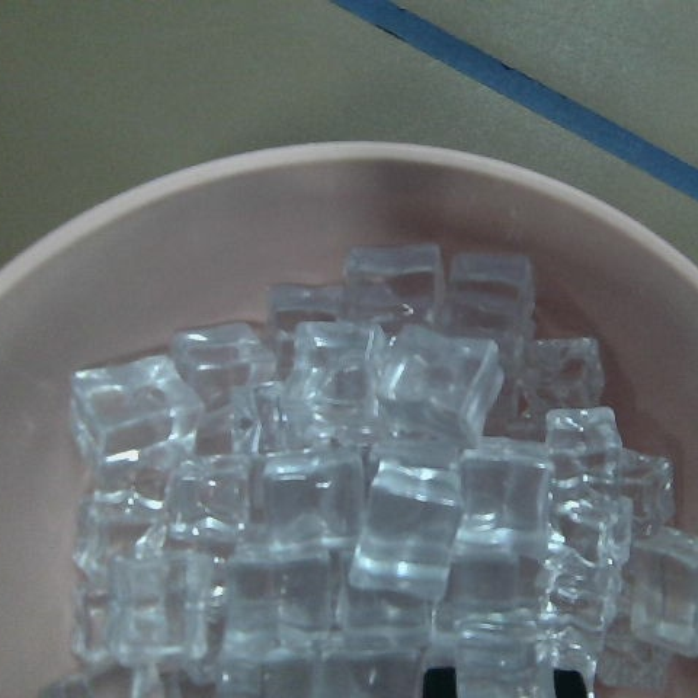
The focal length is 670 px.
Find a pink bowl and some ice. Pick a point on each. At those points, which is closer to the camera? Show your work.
Pink bowl: pixel (183, 250), depth: about 14.5 cm
Ice: pixel (687, 604), depth: about 17.0 cm
Comparison: 14.5 < 17.0
Answer: pink bowl
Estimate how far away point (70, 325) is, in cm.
14.2
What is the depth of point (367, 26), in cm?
22.5
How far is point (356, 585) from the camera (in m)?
0.16
